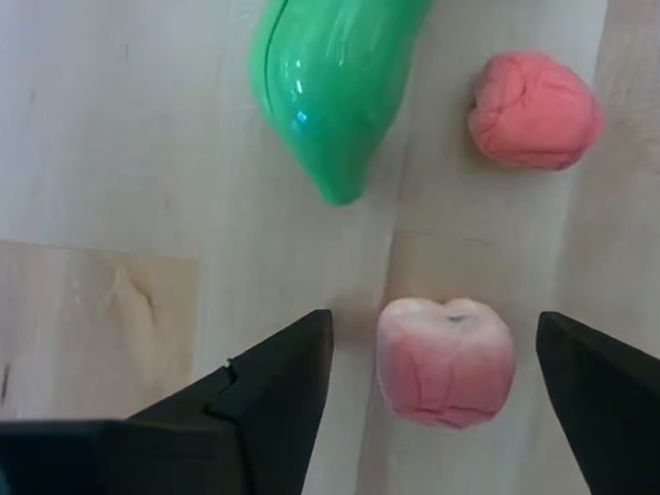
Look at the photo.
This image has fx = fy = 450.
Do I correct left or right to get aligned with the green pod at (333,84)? Left!
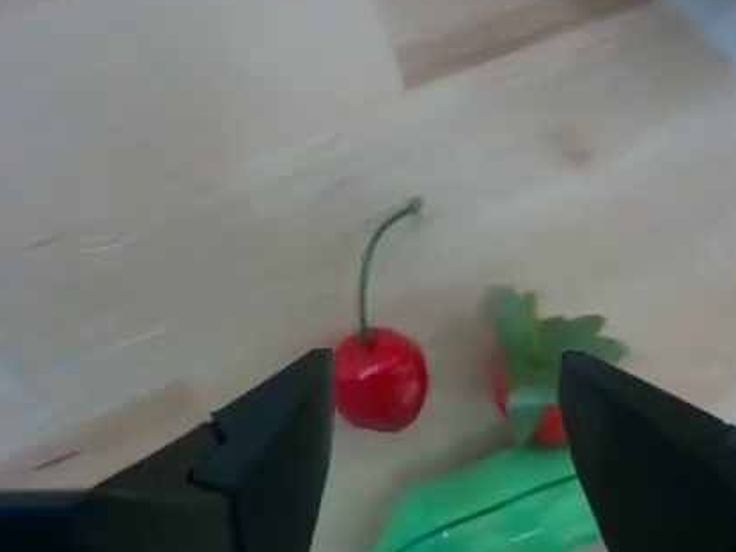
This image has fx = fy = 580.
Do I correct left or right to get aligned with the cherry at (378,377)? Left!
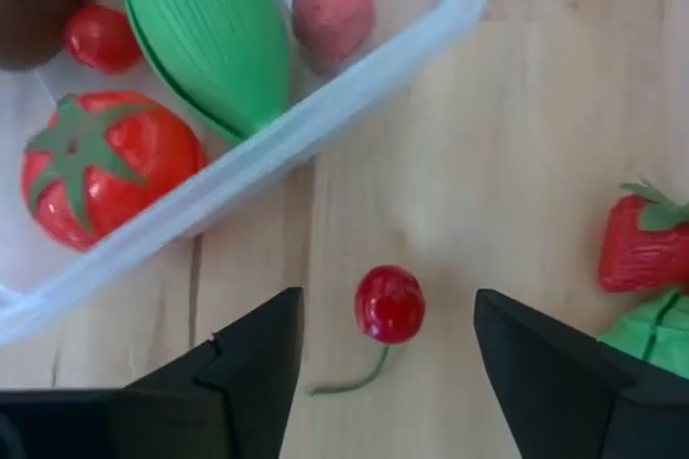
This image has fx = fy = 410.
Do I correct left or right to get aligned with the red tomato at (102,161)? Left!
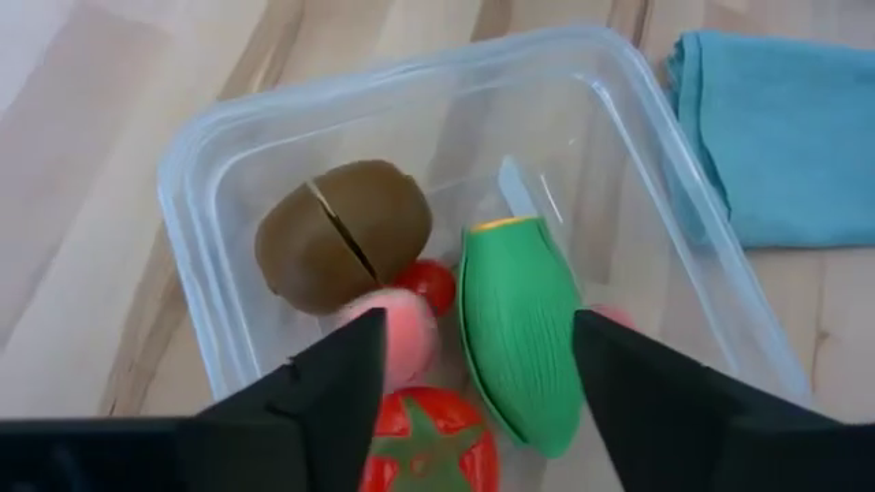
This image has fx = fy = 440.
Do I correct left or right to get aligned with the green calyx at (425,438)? Left!
